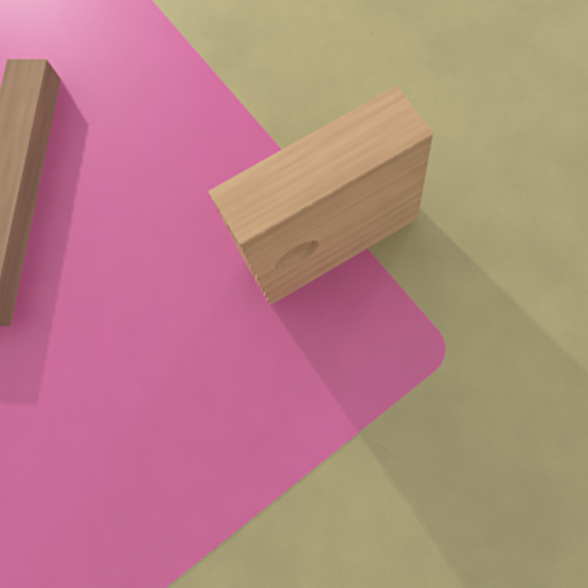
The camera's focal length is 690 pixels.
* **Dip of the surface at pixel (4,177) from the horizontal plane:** 0 degrees
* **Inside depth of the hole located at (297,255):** 0.4cm
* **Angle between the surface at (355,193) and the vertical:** 0 degrees
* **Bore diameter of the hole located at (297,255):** 2.2cm
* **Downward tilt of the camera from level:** 73 degrees
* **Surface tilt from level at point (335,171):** 0 degrees
